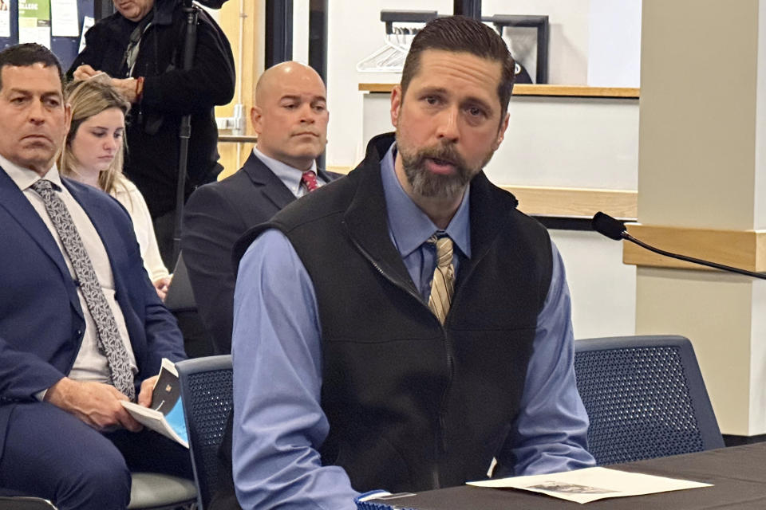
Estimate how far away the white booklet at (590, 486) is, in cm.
231.4
